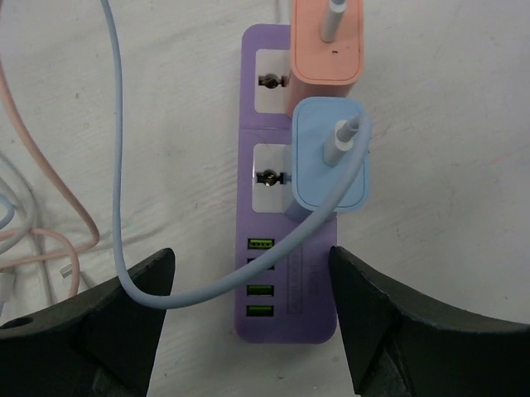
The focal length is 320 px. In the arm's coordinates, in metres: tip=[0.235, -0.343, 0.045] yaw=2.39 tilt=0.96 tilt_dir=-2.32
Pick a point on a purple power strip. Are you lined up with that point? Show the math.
Purple power strip: pixel (299, 314)
Where the gripper would land if lowered vertically: (252, 254)
Error right in the picture ≈ 0.022 m
Error up in the picture ≈ -0.028 m
Picture right, in the arm's axes = (cos(yaw), sin(yaw)) = (cos(2.39), sin(2.39)) = (-0.731, 0.683)
Picture up, in the arm's axes = (-sin(yaw), cos(yaw)) = (-0.683, -0.731)
Move = error right × picture right + error up × picture up = 0.022 × (-0.731, 0.683) + (-0.028) × (-0.683, -0.731) = (0.003, 0.035) m
New position = tip + move = (0.235, -0.343) + (0.003, 0.035) = (0.238, -0.308) m
Length of the move = √(0.003² + 0.035²) = 0.035 m
Lined up (within 0.02 m)? 0.035 ≥ 0.02, so no
